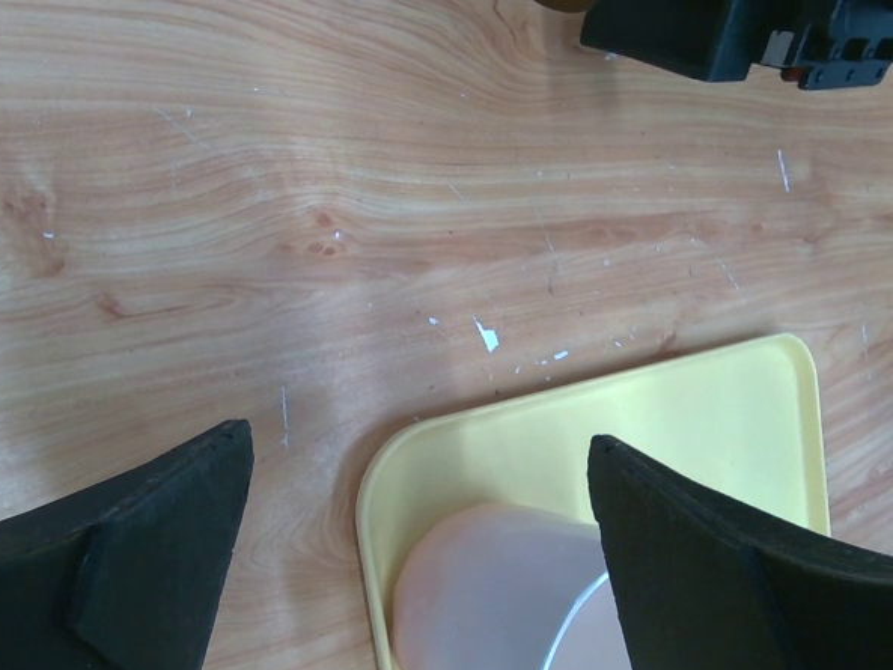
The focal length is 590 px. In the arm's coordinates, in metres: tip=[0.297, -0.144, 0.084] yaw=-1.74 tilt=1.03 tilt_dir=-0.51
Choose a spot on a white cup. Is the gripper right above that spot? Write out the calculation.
White cup: at (506, 618)
Where the gripper would land: (319, 426)
Offset right in the image ≈ 0.033 m
Offset up in the image ≈ -0.051 m
Image right, in the arm's axes = (cos(yaw), sin(yaw)) = (cos(-1.74), sin(-1.74)) = (-0.168, -0.986)
Image up, in the arm's axes = (-sin(yaw), cos(yaw)) = (0.986, -0.168)
Move = offset right × image right + offset up × image up = 0.033 × (-0.168, -0.986) + (-0.051) × (0.986, -0.168) = (-0.056, -0.024) m
Target = tip + move = (0.297, -0.144) + (-0.056, -0.024) = (0.241, -0.168) m
Length of the move = √((-0.056)² + (-0.024)²) = 0.061 m
Lined up (within 0.02 m)? 0.061 ≥ 0.02, so no
